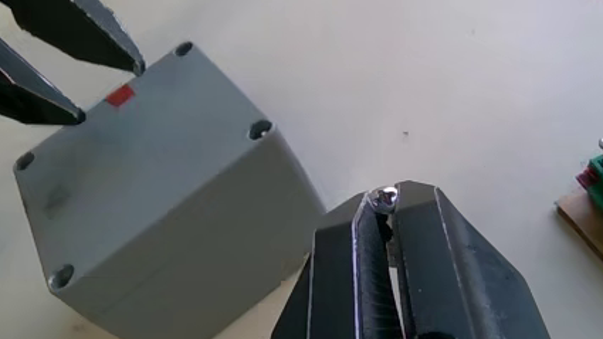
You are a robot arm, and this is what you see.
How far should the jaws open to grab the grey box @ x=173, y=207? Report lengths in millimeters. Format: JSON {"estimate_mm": 72}
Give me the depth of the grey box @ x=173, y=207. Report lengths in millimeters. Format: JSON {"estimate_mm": 149}
